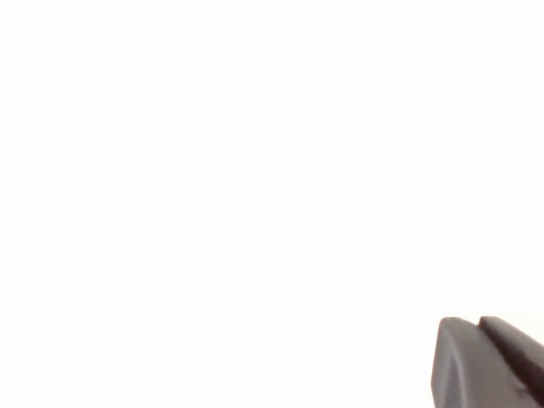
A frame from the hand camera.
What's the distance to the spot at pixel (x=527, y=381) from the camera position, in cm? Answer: Roughly 9 centimetres.
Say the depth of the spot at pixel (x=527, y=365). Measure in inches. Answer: About 4 inches from the camera.
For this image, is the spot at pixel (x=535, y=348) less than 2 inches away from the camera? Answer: No.
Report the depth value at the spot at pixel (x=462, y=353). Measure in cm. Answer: It's roughly 10 centimetres from the lens.
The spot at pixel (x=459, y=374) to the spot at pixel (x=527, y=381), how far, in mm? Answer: Somewhere around 11 millimetres.
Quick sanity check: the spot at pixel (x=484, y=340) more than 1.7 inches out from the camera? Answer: Yes.
